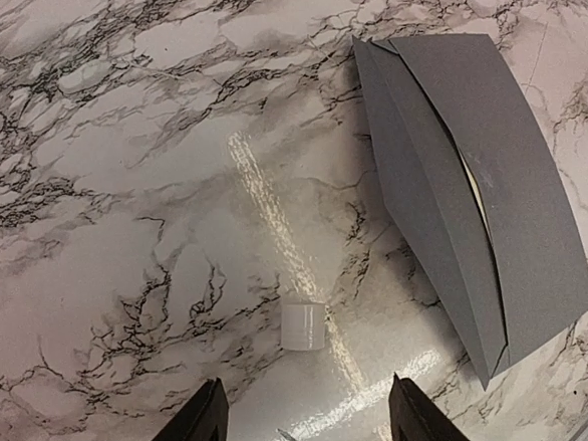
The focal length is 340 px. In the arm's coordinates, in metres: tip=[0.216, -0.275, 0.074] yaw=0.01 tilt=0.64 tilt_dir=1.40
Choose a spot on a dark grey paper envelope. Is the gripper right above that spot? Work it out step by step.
Dark grey paper envelope: pixel (476, 200)
Spot straight below the gripper: (292, 357)
Offset right in the image ~ 0.108 m
Offset up in the image ~ 0.080 m
Image right, in the arm's axes = (cos(yaw), sin(yaw)) = (cos(0.01), sin(0.01)) = (1.000, 0.010)
Image up, in the arm's axes = (-sin(yaw), cos(yaw)) = (-0.010, 1.000)
Move = offset right * image right + offset up * image up = 0.108 * (1.000, 0.010) + 0.080 * (-0.010, 1.000) = (0.107, 0.081) m
Target = tip + move = (0.216, -0.275) + (0.107, 0.081) = (0.323, -0.194) m
Length of the move = sqrt(0.107**2 + 0.081**2) = 0.134 m
Lined up (within 0.02 m)? 0.134 >= 0.02, so no
